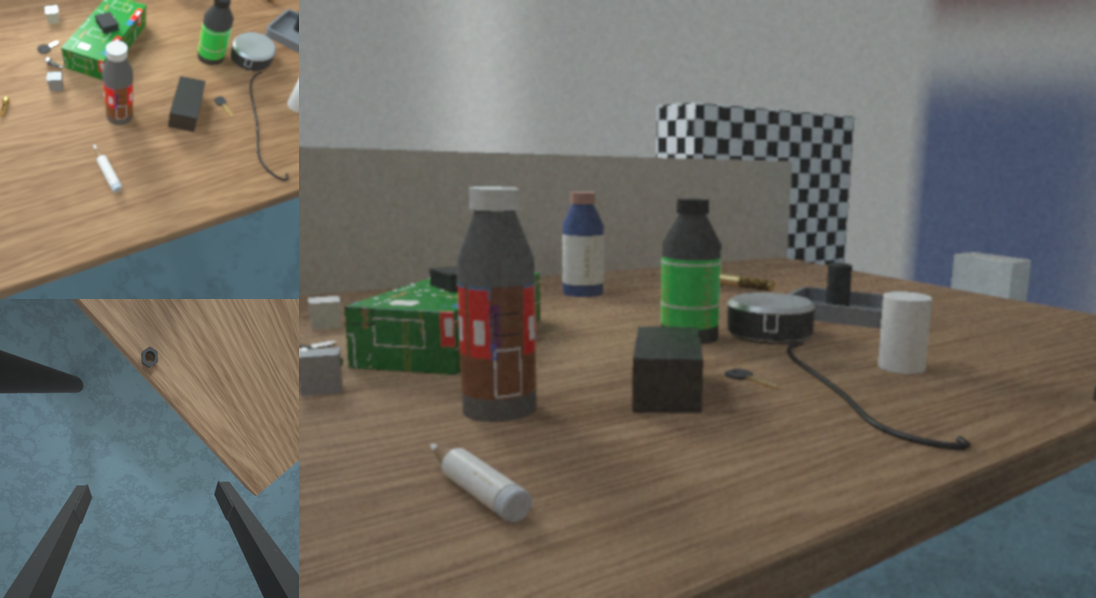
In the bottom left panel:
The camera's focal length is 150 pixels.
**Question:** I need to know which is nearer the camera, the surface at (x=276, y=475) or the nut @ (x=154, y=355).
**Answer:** The nut @ (x=154, y=355).

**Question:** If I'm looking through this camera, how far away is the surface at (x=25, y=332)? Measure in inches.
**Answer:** 29.3 inches.

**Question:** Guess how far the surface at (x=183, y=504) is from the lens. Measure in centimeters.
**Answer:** 130.2 centimeters.

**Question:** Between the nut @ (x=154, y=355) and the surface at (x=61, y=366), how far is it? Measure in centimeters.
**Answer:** 86.3 centimeters.

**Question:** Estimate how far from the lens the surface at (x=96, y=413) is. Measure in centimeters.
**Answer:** 92.9 centimeters.

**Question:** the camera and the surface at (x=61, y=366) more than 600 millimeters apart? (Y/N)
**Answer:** Y.

